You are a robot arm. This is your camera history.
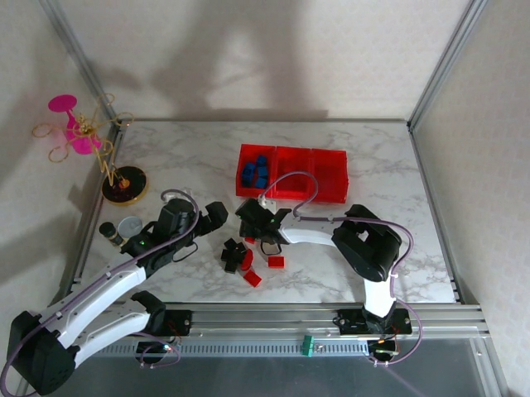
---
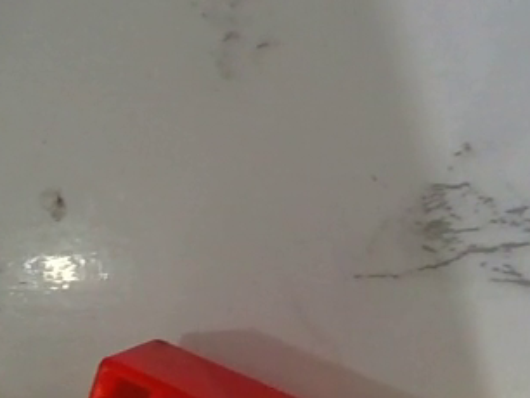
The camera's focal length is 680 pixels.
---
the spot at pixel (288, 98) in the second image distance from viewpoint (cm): 10.0
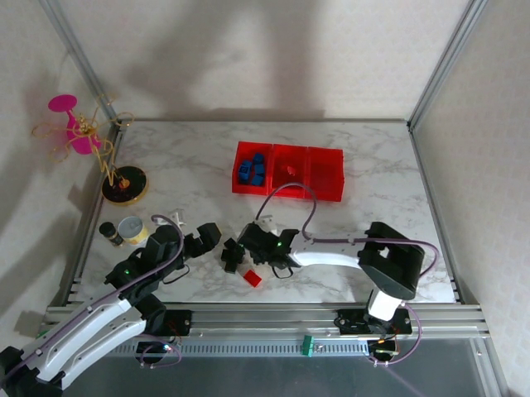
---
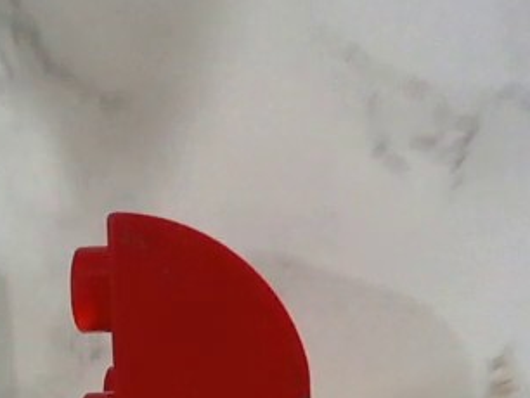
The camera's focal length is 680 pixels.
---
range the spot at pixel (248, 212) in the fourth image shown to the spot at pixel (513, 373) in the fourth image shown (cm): 5.3
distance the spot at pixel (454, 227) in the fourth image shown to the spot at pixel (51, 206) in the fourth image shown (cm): 7.1
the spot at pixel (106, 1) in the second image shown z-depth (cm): 10.7
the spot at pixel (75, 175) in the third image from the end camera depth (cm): 10.7
